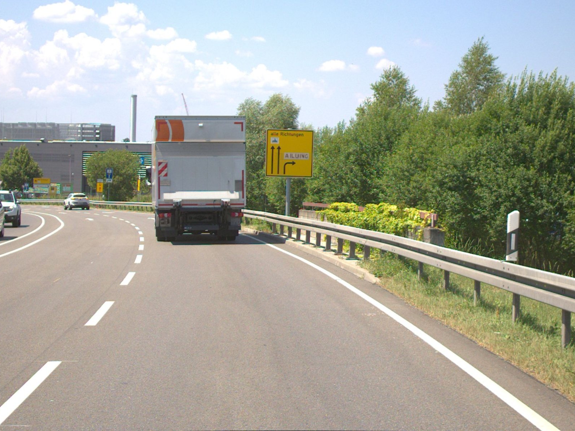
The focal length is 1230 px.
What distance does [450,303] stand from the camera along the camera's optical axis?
15784 mm

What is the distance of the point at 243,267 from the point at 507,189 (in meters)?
24.6

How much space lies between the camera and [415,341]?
1241cm

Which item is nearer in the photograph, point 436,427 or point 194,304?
point 436,427

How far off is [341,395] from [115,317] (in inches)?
229

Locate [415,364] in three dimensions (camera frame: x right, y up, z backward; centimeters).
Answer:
(110, -127, -1061)

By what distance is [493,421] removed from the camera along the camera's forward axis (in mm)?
8176

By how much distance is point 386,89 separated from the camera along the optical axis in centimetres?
6840

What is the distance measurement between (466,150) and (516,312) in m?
35.3

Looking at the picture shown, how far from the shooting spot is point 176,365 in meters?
10.5

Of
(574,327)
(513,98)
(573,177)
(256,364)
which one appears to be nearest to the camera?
(256,364)

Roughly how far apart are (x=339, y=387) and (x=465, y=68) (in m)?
52.9

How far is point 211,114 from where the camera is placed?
111 ft

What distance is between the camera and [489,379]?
987 centimetres

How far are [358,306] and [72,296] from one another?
13.6 ft

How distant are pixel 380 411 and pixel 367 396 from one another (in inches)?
23.4

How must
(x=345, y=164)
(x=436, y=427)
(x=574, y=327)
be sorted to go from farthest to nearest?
(x=345, y=164) → (x=574, y=327) → (x=436, y=427)

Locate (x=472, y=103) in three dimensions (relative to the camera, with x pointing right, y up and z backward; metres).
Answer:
(8.96, 5.37, -59.75)

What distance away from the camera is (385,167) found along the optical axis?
2533 inches

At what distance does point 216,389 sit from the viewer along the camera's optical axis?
929 centimetres

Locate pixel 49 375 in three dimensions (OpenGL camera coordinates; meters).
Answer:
(-1.93, -1.29, -9.97)

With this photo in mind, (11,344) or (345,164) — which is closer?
(11,344)

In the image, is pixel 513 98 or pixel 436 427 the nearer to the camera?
pixel 436 427
